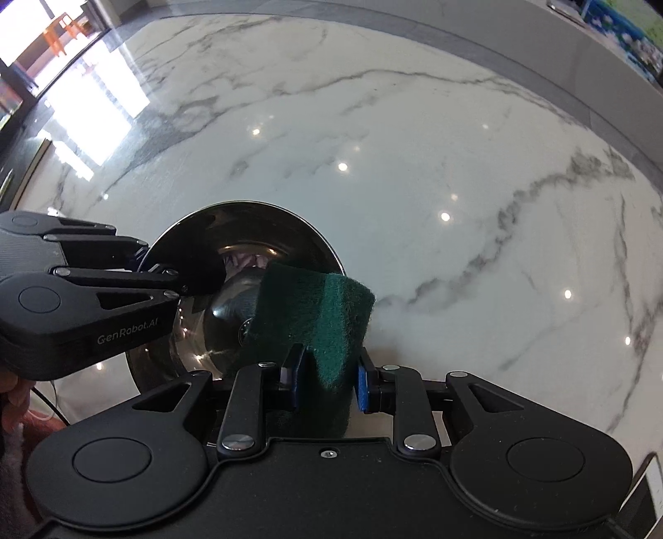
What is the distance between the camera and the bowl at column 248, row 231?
About 15.7 centimeters.
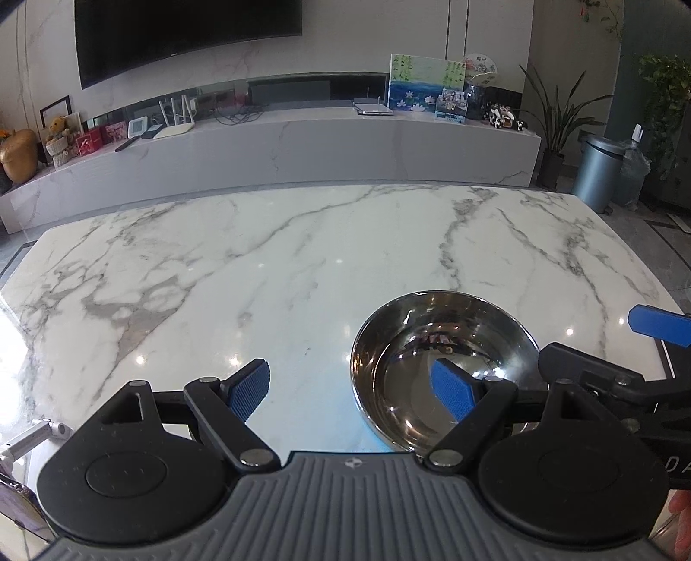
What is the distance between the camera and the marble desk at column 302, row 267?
About 36.6 centimeters.
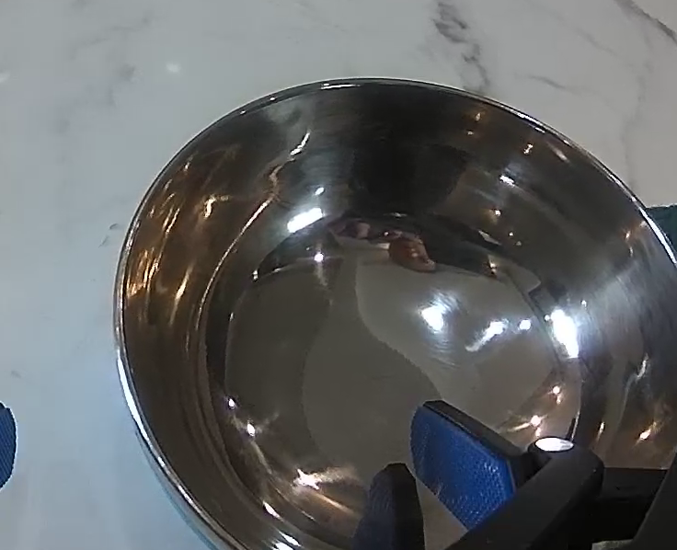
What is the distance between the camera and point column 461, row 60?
About 31.1 centimeters.
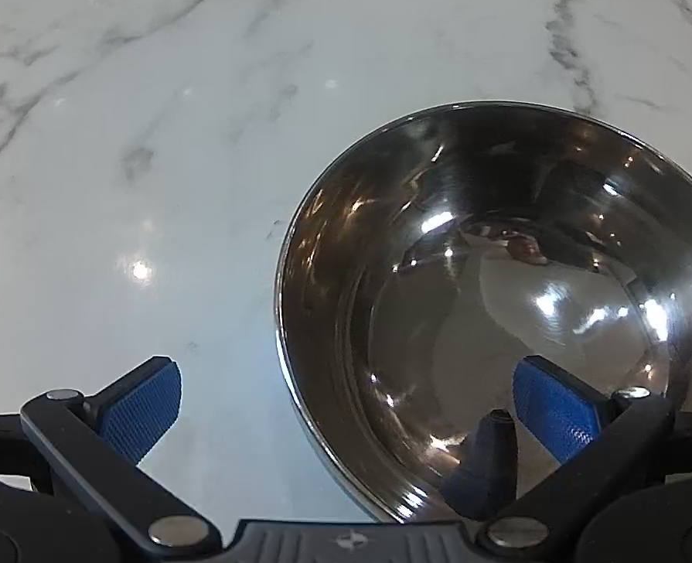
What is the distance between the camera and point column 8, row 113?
About 26.9 centimeters.
